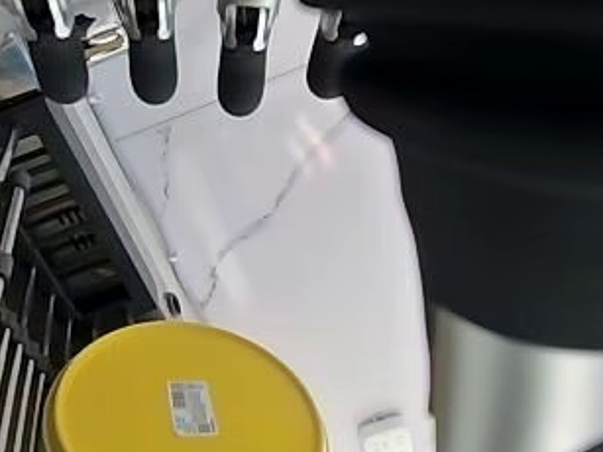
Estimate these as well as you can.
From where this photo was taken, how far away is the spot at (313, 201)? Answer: 720 mm.
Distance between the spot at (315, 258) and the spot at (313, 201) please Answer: 82 mm.
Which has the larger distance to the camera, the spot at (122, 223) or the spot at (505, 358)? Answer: The spot at (122, 223).
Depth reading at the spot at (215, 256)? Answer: 725 mm.
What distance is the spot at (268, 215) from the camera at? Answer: 714 mm.
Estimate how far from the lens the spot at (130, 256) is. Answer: 497 mm.
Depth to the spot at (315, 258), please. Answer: 763 mm.
